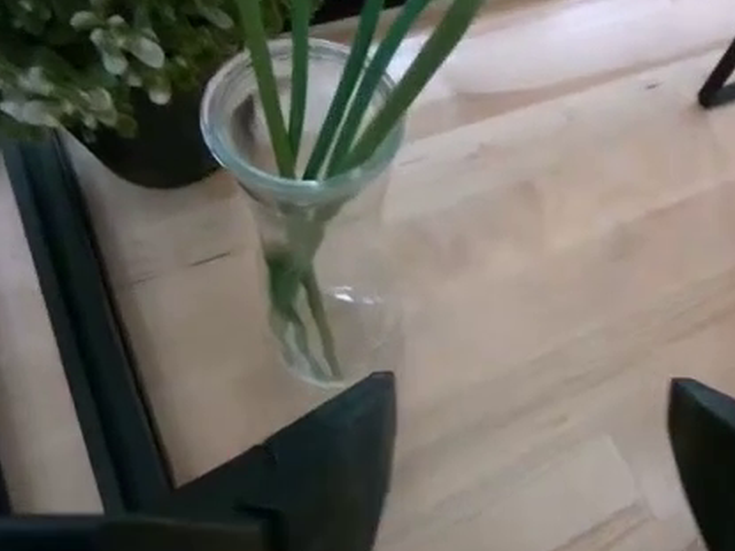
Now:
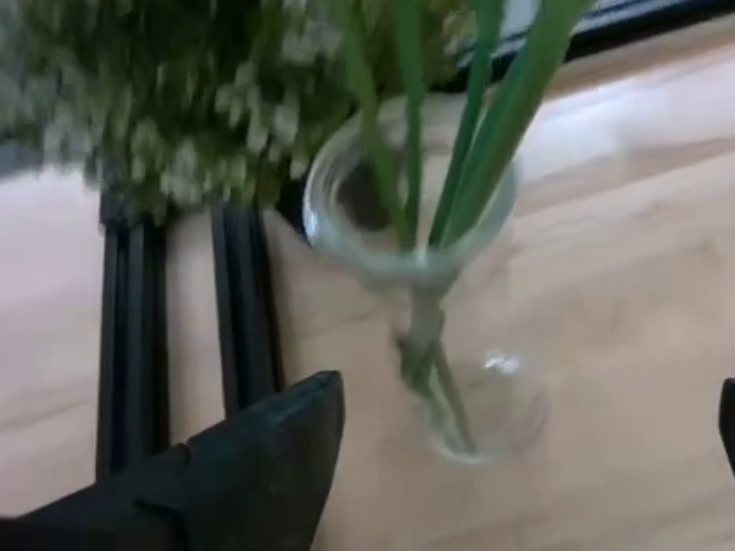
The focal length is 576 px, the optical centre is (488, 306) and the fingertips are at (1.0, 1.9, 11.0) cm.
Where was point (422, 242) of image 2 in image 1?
[299, 172]
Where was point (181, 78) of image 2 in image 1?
out of view
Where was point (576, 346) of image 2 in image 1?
[423, 273]
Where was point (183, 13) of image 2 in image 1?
out of view
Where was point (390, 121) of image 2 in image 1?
[274, 52]
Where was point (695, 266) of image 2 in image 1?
[518, 202]
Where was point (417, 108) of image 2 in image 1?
[304, 42]
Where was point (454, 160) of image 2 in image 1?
[338, 95]
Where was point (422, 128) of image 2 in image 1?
[307, 63]
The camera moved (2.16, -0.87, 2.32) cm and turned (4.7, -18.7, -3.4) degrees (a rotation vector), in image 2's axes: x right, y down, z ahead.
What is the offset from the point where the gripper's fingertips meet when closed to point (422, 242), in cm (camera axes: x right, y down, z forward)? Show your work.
Same point in image 1: (299, 172)
Lens distortion: small
With the camera's turn undone = (299, 172) rotated by (-4.7, 18.7, 3.4) degrees = (501, 222)
Parallax in x = 501 - 422 = 79 px
Pixels from centre = 501 - 488 = 13 px
Depth = (focal length * move right - pixels from centre * move ahead) / parallax = (576 * 2.16 - 13 * 2.32) / 79 = (1244.16 - 30.16) / 79 = 1214 / 79 = 15.4 cm
Right of the camera = (x - centre x) * depth / focal length = (422 - 488) * 15.4 / 576 = -1.8 cm
Down from the camera = (y - centre y) * depth / focal length = (242 - 306) * 15.4 / 576 = -1.7 cm
From the fingertips = (right, down, depth) - fingertips = (-1.8, -1.7, 15.4) - (1.0, 1.9, 11.0) = (-2.8, -3.6, 4.4) cm
If I closed now, would that point be between the fingertips? no
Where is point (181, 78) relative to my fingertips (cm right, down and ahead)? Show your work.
Same point in image 1: out of view, so can't triangulate
Depth by eye: about 15.0 cm
Right of the camera = (x - centre x) * depth / focal length = (181 - 488) * 15.0 / 576 = -8.0 cm
Down from the camera = (y - centre y) * depth / focal length = (78 - 306) * 15.0 / 576 = -5.9 cm
From the fingertips = (right, down, depth) - fingertips = (-8.0, -5.9, 15.0) - (1.0, 1.9, 11.0) = (-9.0, -7.8, 4.0) cm
If I closed now, would that point be between the fingertips? no
